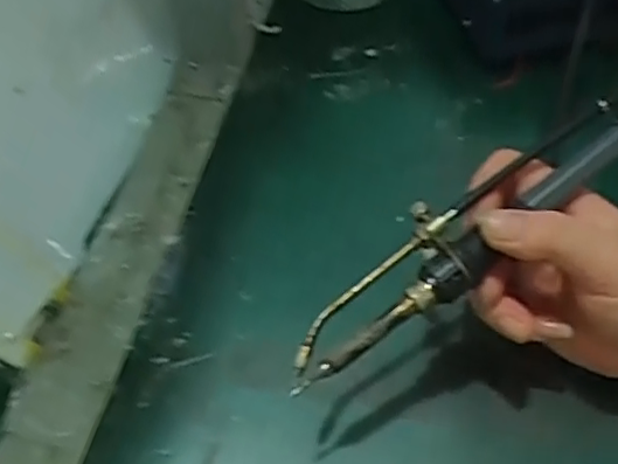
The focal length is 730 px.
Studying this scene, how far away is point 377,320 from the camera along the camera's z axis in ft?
0.962

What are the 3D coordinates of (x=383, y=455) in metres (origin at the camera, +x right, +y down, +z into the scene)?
(0.035, 0.103, 0.335)

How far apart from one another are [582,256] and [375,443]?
0.129 meters

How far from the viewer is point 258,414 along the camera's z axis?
13.56 inches

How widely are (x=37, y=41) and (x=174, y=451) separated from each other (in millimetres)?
246

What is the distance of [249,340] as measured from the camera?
1.208 ft

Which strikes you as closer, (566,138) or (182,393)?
(566,138)

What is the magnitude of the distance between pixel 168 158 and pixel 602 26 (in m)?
0.278

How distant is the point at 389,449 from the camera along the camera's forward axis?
1.101ft

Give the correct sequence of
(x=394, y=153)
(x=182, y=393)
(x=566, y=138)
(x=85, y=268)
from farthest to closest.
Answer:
(x=394, y=153) → (x=85, y=268) → (x=182, y=393) → (x=566, y=138)

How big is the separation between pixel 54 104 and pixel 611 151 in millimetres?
312

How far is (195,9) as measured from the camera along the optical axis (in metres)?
0.444

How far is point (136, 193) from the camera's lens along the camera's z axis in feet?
1.363

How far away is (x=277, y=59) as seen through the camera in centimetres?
47.6

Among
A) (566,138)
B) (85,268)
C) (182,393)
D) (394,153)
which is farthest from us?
(394,153)

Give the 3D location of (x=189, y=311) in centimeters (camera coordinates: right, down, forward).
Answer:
(-6.1, 4.1, 37.5)

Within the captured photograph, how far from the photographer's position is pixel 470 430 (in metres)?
0.343

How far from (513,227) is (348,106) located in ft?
0.652

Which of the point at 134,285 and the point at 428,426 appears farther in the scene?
the point at 134,285

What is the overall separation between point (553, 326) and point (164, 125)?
26.1 cm

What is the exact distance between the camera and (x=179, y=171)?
0.424 meters

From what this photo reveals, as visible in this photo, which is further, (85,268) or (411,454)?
(85,268)

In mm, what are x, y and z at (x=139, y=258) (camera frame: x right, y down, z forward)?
(-91, 14, 393)
